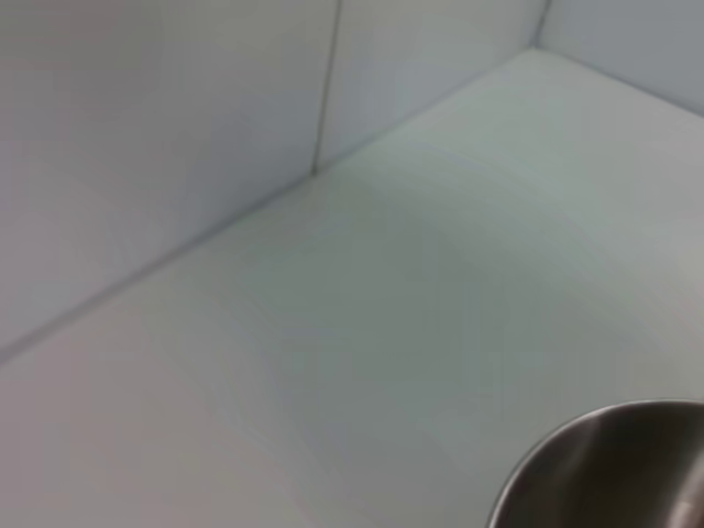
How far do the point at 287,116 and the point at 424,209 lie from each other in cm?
12.5

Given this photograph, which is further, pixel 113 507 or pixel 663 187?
pixel 663 187

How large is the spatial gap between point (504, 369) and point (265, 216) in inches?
7.45

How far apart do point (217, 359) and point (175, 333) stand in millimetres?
30

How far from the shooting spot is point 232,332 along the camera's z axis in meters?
0.383

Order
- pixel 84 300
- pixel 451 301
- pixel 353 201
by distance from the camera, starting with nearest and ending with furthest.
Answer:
pixel 84 300 < pixel 451 301 < pixel 353 201

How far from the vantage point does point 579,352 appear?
0.413 metres

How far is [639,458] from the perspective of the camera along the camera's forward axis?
0.290 metres

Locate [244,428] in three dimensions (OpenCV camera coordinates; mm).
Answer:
(-50, 82, 340)

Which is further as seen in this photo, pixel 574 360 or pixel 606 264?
pixel 606 264

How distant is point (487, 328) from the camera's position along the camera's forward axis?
0.417 m

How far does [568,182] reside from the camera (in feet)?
1.820

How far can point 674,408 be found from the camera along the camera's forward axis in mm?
275

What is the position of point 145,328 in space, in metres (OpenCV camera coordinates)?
(-0.111, 0.035, 0.377)

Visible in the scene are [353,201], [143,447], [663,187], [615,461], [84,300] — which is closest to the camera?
[615,461]

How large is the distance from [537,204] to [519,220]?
31 millimetres

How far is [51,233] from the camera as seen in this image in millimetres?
336

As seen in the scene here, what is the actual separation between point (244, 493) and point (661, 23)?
621 mm

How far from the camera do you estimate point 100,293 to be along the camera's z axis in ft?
1.268

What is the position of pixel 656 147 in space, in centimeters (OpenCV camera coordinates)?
(28.5, -10.9, 61.9)

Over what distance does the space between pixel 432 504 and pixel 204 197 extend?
0.224 metres

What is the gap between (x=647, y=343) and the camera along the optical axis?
42.7cm

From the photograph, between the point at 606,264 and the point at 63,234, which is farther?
the point at 606,264
